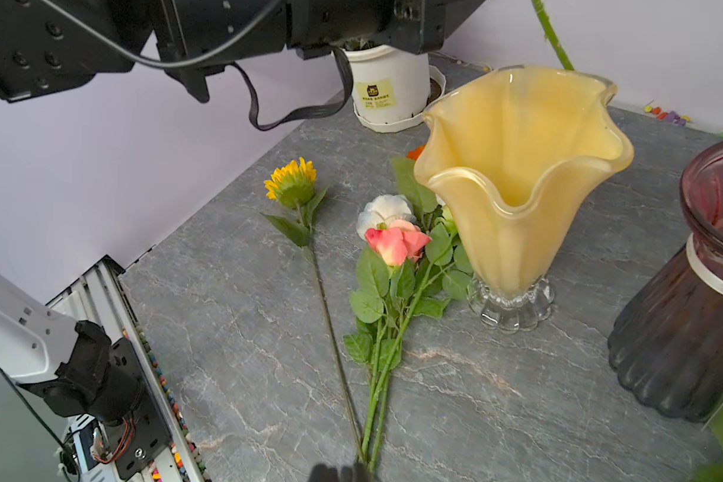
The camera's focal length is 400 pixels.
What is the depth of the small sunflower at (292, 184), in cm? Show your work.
Real size ~ 8.5 cm
Endpoints: (269, 198), (316, 172)
Size in the image = sqrt((316 - 269)**2 + (198 - 172)**2) = 54 px
Depth = focal length * real size / size in the image = 400 * 8.5 / 54 = 63.0 cm
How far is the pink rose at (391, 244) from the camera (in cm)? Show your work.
Real size ~ 6.2 cm
Endpoints: (374, 250), (424, 234)
Size in the image = sqrt((424 - 374)**2 + (250 - 234)**2) = 52 px
Depth = focal length * real size / size in the image = 400 * 6.2 / 52 = 47.7 cm
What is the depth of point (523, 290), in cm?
38.8
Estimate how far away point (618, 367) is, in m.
0.359
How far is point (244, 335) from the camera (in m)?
0.549
